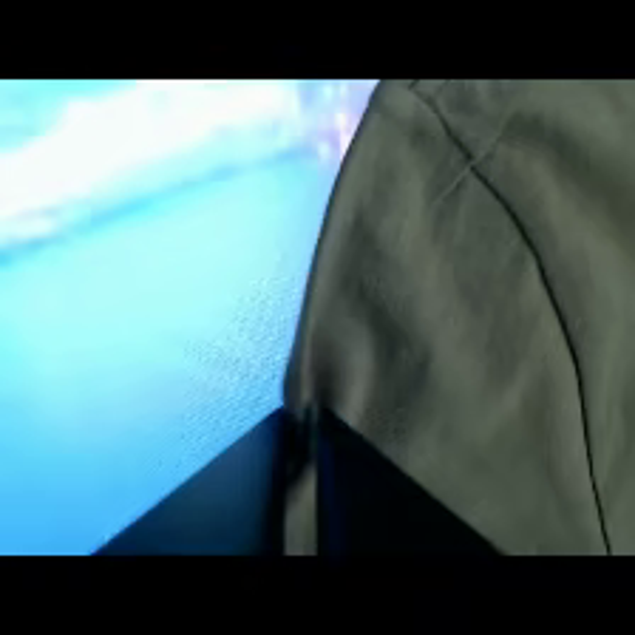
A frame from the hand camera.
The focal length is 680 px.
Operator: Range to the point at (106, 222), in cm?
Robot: I'd say 16.4 centimetres.
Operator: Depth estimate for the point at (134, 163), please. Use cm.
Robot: Estimated at 16.2 centimetres.
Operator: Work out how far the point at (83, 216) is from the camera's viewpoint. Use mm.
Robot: The depth is 162 millimetres.
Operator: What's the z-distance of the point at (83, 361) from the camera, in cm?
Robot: The camera is 17.1 centimetres from the point at (83, 361).
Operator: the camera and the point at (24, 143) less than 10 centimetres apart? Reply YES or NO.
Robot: NO.
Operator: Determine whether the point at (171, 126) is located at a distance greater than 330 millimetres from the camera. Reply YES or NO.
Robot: NO.
